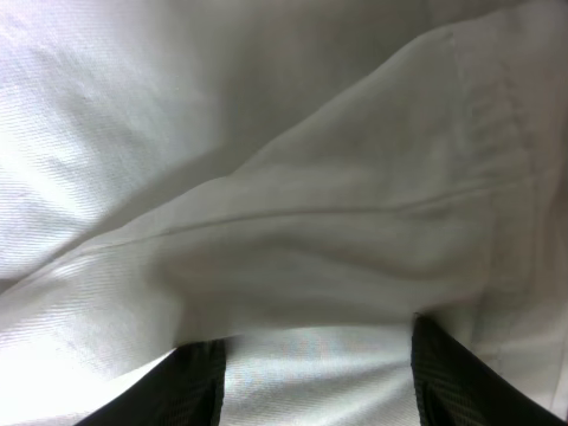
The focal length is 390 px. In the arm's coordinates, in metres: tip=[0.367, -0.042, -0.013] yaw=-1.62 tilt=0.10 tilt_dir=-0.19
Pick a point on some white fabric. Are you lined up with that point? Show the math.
White fabric: pixel (245, 169)
Going straight down, the gripper lands at: (316, 352)
Offset right in the image: about -0.015 m
Offset up in the image: about 0.045 m
Image right, in the arm's axes = (cos(yaw), sin(yaw)) = (cos(-1.62), sin(-1.62)) = (-0.049, -0.999)
Image up, in the arm's axes = (-sin(yaw), cos(yaw)) = (0.999, -0.049)
Move = offset right * image right + offset up * image up = -0.015 * (-0.049, -0.999) + 0.045 * (0.999, -0.049) = (0.046, 0.013) m
New position = tip + move = (0.367, -0.042) + (0.046, 0.013) = (0.413, -0.029) m
Distance to move = sqrt(0.046^2 + 0.013^2) = 0.048 m
Lined up (within 0.02 m)? 0.048 >= 0.02, so no
